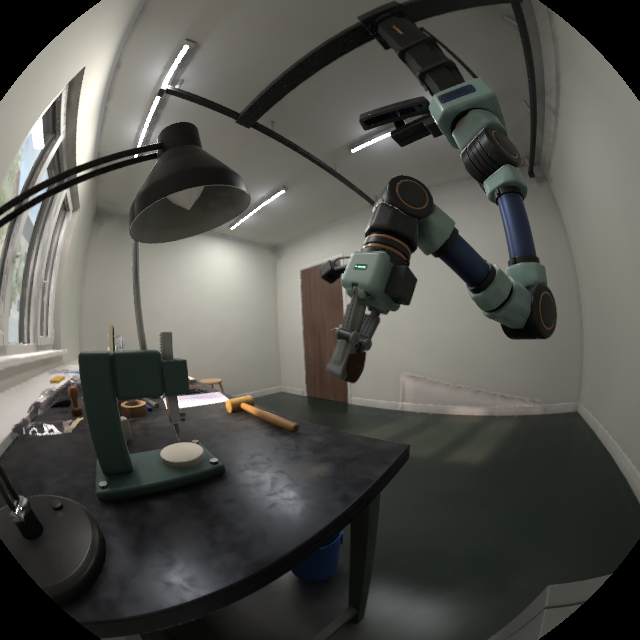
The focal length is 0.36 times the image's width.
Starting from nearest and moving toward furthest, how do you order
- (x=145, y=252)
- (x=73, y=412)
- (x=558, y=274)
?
(x=73, y=412)
(x=558, y=274)
(x=145, y=252)

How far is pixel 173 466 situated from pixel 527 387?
265.4 centimetres

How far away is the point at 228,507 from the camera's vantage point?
0.650 ft

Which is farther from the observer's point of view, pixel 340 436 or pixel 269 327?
pixel 269 327

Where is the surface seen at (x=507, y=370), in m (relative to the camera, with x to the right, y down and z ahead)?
(1.851, 0.498, 1.747)

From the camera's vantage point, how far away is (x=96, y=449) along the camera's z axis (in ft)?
0.55

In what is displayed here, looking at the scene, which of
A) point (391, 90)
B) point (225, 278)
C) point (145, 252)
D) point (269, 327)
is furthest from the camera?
point (269, 327)

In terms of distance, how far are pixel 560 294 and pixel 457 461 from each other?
1.82 m

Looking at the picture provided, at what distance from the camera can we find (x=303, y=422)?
1.657 feet

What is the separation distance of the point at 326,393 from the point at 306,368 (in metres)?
0.52

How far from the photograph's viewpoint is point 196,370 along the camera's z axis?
2831 mm

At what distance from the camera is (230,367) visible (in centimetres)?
324.0

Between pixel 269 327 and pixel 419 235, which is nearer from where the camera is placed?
pixel 419 235

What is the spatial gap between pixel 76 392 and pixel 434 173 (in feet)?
10.06

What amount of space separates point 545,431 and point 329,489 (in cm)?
218.2

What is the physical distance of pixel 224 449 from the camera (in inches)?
13.95

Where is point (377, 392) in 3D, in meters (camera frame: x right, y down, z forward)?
(0.711, 0.897, 2.736)

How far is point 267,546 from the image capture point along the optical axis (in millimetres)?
143

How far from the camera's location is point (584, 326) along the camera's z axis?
3.795ft

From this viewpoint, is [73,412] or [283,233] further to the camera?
[283,233]

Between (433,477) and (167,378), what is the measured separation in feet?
5.08

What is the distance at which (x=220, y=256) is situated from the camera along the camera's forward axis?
3.24 metres

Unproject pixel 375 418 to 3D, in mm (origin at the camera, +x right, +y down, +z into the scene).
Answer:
(606, 1076, 2348)
